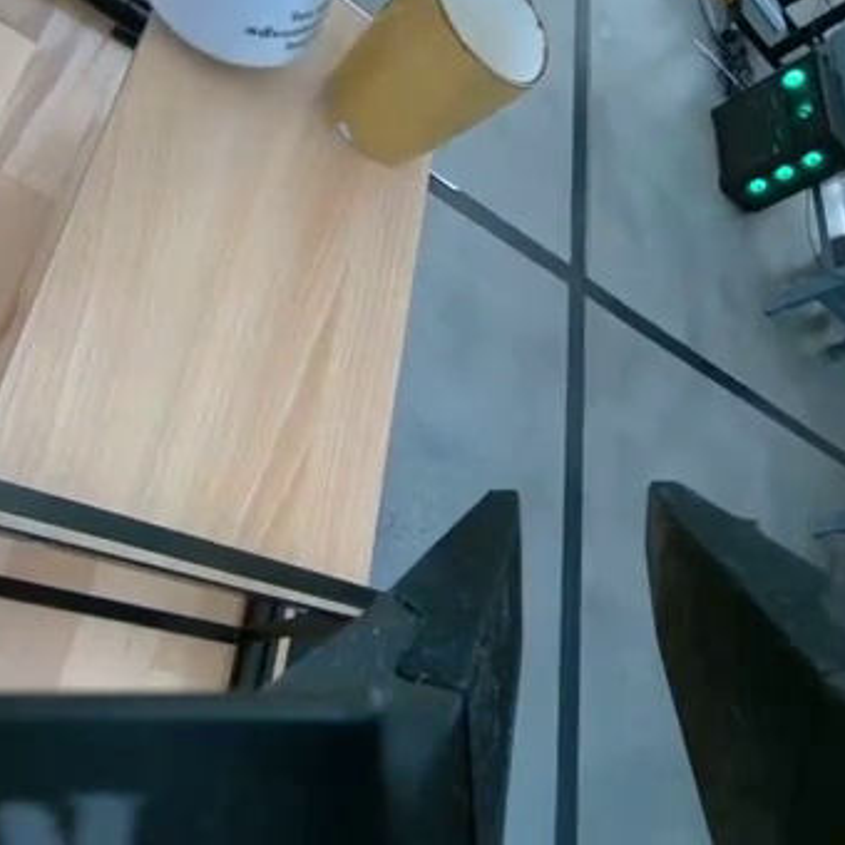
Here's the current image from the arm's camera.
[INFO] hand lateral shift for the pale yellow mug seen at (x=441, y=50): left: 4 centimeters
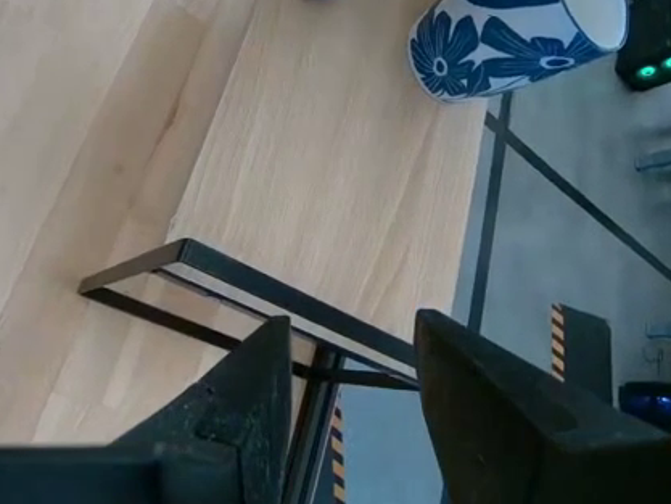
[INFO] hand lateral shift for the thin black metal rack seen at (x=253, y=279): left: 3 centimeters
